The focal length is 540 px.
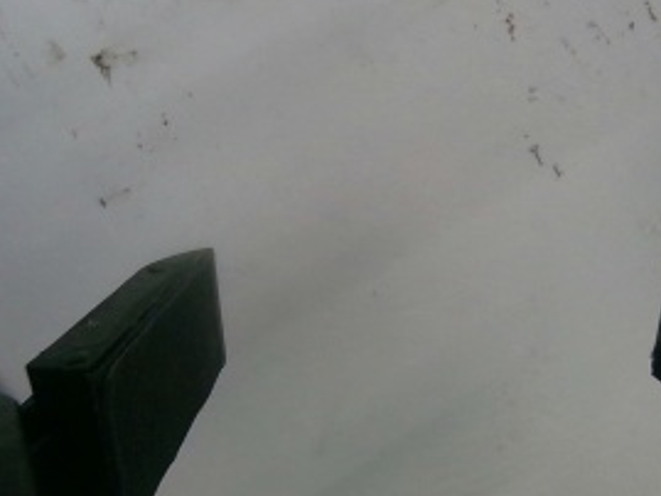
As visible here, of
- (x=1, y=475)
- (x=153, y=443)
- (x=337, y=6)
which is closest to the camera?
(x=1, y=475)

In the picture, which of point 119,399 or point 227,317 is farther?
point 227,317

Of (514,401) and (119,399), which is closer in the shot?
(119,399)

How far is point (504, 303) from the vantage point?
18.4 cm

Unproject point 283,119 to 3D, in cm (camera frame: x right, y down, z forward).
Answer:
(-1.5, -4.2, 17.4)

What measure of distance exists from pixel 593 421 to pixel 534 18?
147mm

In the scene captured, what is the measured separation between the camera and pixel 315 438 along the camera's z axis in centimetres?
18.4

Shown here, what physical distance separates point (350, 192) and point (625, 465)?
5.78 inches

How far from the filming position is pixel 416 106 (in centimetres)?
17.7

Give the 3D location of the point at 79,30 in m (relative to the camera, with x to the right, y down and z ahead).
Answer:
(-0.076, -0.066, 0.169)

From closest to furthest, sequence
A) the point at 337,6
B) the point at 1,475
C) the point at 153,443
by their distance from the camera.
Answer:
the point at 1,475, the point at 153,443, the point at 337,6

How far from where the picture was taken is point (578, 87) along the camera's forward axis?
179mm

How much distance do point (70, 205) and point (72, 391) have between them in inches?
4.85

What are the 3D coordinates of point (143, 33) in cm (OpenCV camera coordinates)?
(-5.7, -6.7, 17.0)

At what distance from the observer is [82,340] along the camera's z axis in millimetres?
71

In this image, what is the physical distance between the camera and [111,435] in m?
0.07

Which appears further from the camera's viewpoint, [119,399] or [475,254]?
[475,254]

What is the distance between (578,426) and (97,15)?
21.4cm

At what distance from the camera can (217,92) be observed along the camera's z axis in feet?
0.57

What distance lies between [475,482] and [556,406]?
41mm

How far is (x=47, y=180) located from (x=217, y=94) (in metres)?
0.06

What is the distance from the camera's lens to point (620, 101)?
0.593ft

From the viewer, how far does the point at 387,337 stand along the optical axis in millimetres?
183
